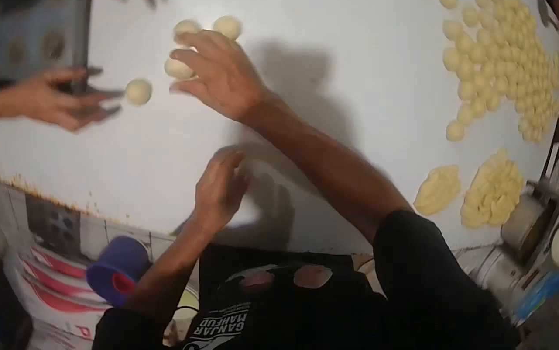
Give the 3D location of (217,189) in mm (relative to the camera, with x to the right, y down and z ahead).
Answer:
(-99, 24, 420)

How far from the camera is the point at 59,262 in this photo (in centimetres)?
122.8

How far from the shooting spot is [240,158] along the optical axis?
43.8 cm

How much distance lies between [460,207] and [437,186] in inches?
7.42

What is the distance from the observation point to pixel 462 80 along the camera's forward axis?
505mm

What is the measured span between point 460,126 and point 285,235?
0.499 m

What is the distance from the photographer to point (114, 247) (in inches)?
53.33

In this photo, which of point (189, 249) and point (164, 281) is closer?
point (164, 281)

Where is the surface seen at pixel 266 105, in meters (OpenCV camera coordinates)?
(-0.016, -0.089, 0.337)

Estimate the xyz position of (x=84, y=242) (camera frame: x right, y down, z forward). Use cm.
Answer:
(-123.0, 48.2, 135.6)

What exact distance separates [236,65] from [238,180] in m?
0.185

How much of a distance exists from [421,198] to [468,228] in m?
0.325

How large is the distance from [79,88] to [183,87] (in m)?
0.223

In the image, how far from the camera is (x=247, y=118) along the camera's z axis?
0.348 metres

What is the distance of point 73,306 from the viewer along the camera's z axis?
2.888 ft

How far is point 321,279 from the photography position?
35.2 centimetres

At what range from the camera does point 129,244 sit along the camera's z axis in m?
1.416

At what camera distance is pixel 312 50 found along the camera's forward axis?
1.485 ft

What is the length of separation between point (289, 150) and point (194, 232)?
0.732 feet
